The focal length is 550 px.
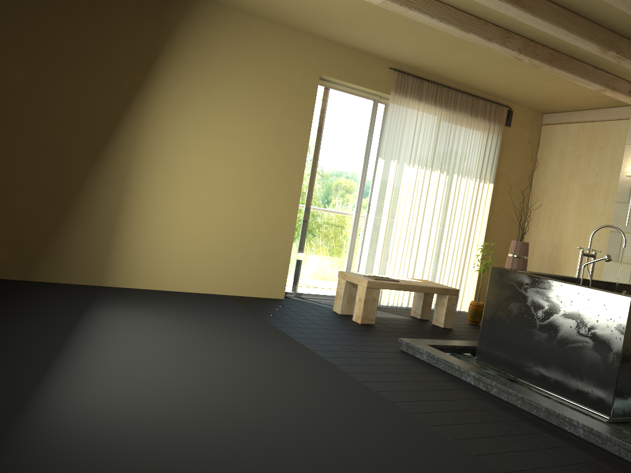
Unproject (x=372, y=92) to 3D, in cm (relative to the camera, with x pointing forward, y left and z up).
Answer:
(601, -62, 157)

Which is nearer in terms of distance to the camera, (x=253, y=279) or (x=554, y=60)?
(x=554, y=60)

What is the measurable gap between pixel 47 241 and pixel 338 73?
10.5 ft

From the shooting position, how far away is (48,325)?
3377 mm

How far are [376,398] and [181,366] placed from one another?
107 centimetres

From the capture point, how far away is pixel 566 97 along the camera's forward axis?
621 centimetres

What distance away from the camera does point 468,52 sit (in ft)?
17.1

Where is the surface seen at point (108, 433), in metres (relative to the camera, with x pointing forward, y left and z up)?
(2.08, 0.77, -0.74)

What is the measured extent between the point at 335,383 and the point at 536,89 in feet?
14.8

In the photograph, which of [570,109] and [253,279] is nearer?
[253,279]

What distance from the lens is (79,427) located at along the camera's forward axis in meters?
2.10

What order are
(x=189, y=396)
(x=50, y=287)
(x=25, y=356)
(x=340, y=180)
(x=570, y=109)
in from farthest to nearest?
(x=570, y=109), (x=340, y=180), (x=50, y=287), (x=25, y=356), (x=189, y=396)

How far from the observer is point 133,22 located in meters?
4.70

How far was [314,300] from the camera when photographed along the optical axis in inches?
232

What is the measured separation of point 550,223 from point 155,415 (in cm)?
587

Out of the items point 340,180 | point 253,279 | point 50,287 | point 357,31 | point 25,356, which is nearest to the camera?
point 25,356

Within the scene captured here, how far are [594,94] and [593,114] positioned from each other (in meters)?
0.67

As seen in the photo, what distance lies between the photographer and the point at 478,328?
5795 millimetres

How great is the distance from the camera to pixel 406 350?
13.8 ft

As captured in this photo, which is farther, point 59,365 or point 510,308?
point 510,308

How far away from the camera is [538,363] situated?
3619mm

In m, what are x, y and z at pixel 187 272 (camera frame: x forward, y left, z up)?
(5.17, 1.20, -0.34)

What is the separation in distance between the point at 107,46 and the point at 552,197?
532cm
